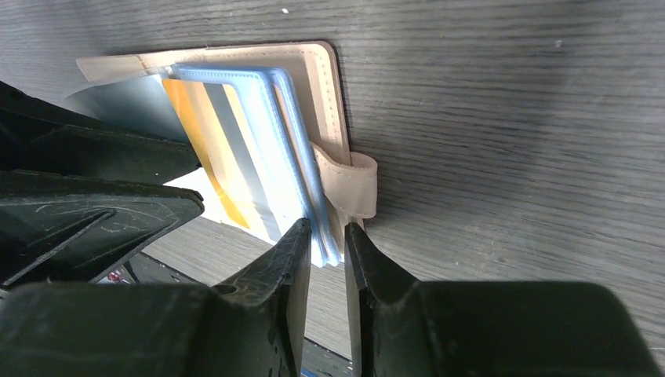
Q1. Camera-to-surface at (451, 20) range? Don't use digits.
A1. Nine centimetres

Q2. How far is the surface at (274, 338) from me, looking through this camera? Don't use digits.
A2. Seven centimetres

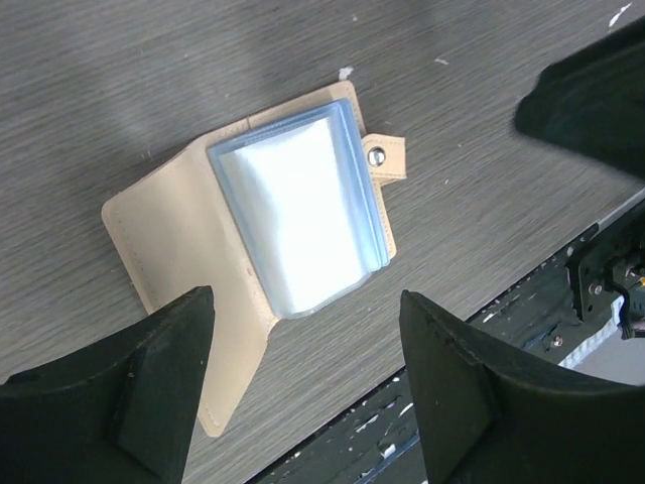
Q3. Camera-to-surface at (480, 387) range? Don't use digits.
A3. Eight centimetres

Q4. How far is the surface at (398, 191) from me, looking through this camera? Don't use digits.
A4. Twenty-six centimetres

